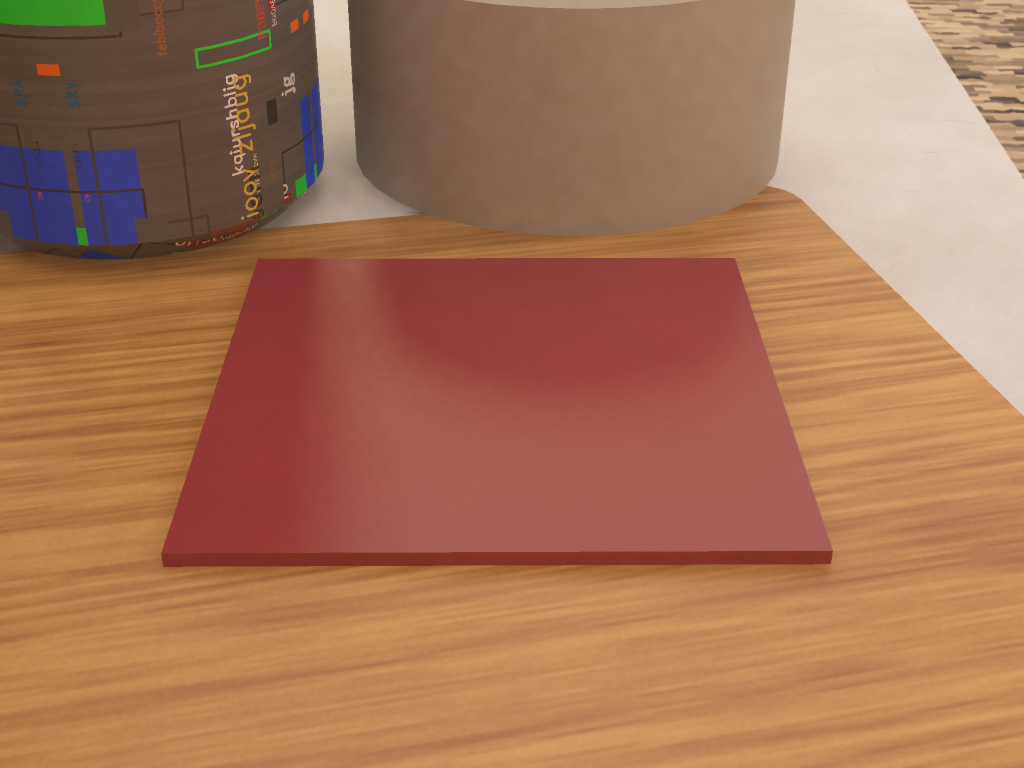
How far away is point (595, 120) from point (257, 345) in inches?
3.30

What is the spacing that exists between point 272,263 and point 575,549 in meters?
0.108

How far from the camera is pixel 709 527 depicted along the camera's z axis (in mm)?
205

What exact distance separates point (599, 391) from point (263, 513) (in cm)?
6.2

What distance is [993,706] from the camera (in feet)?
0.580

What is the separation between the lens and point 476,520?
206mm

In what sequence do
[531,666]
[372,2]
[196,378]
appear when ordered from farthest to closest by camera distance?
[372,2]
[196,378]
[531,666]

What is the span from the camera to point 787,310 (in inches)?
10.53

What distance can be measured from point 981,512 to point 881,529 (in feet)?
0.055

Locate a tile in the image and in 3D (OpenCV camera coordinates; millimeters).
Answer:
(496, 420), at (-3, 6, 229)

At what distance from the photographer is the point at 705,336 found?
254 millimetres

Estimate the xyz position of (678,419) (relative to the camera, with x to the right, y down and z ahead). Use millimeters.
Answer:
(27, 6, 230)

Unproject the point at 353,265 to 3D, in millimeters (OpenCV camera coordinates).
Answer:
(-31, -23, 278)

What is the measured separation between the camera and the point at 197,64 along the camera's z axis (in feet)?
0.871

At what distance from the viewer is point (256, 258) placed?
28.6cm

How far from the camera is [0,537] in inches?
8.11

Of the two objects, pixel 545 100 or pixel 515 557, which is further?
pixel 545 100

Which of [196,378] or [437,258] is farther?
[437,258]
